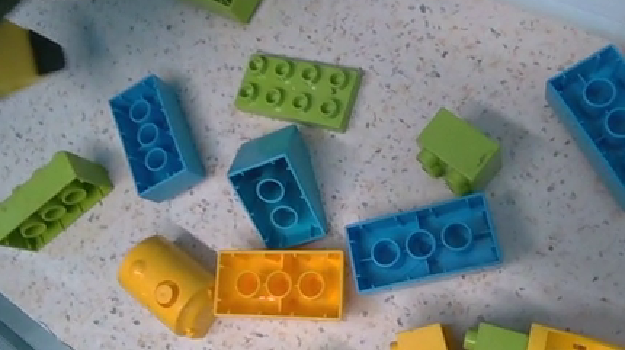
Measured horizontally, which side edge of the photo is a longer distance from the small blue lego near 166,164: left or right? right
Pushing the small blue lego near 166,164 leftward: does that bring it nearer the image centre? no
